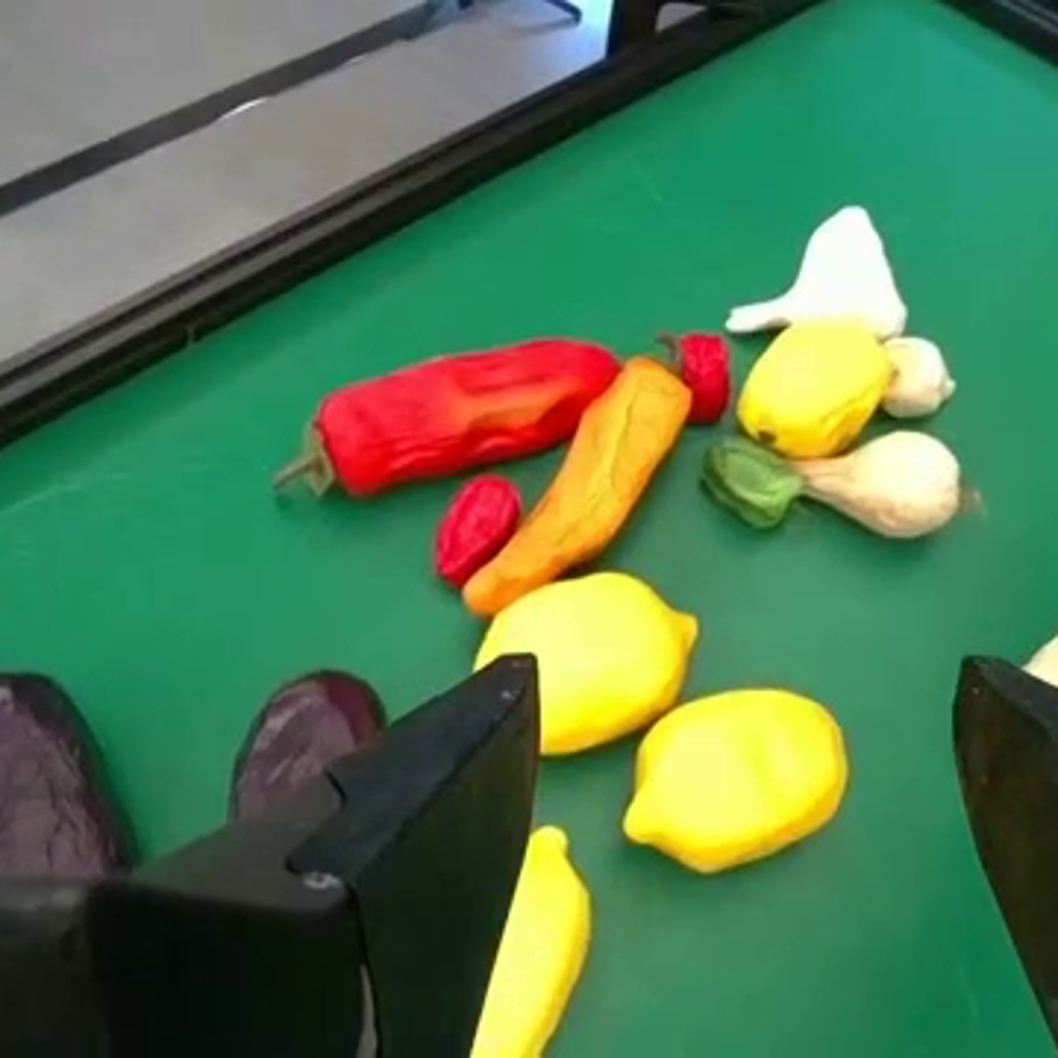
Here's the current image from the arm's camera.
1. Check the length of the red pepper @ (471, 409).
11.8 cm
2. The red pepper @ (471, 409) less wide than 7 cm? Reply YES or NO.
YES
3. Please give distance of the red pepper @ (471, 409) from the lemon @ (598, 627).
10.2 cm
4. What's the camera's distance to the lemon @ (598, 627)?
28.1 cm
